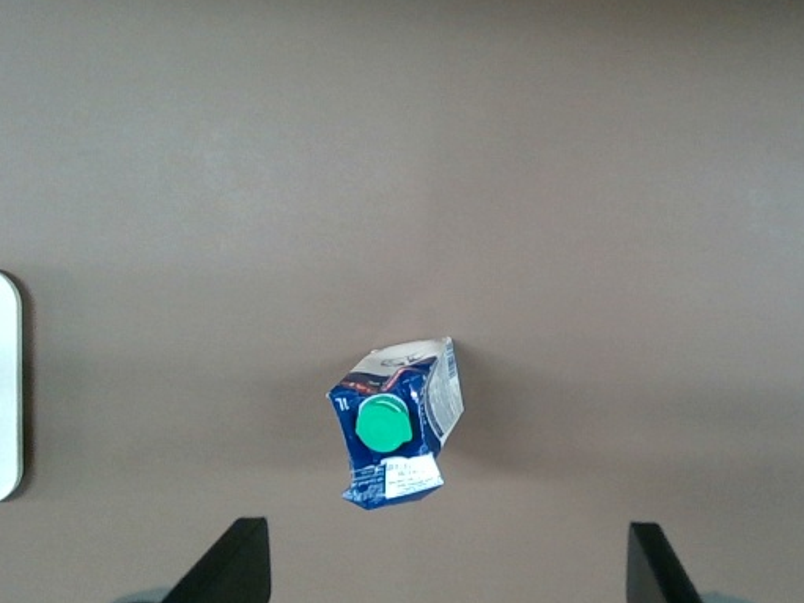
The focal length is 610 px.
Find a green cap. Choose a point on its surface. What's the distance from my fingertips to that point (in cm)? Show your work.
Where the fingertips would meet: pixel (454, 537), depth ≈ 16.4 cm
Green cap: pixel (384, 416), depth ≈ 34.9 cm
Ahead = object depth − fingertip depth = 34.9 − 16.4 = 18.5 cm
Right of the fingertips ≈ -5.2 cm
Down from the fingertips ≈ -0.2 cm
Total distance = √(ahead² + right² + down²) = √(18.5² + (-5.2)² + (-0.2)²) = 19.2 cm
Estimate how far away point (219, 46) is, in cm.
53.1
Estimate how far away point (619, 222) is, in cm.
54.1
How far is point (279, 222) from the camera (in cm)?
54.4
